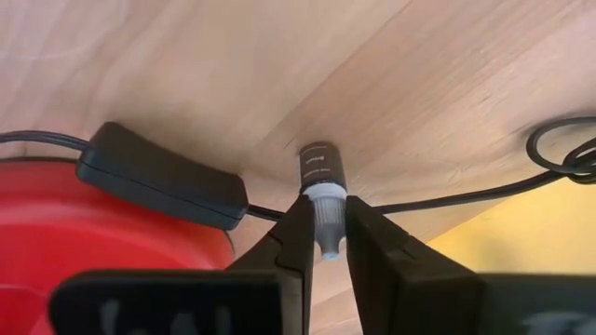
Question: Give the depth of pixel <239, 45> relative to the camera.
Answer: Approximately 0.096 metres.

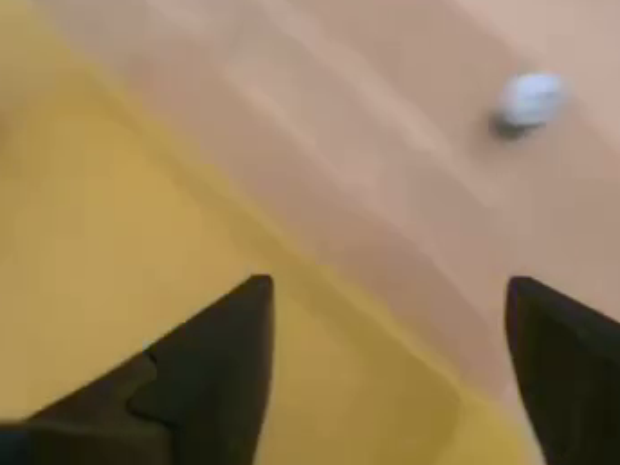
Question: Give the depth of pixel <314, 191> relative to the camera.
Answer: Approximately 0.247 metres.

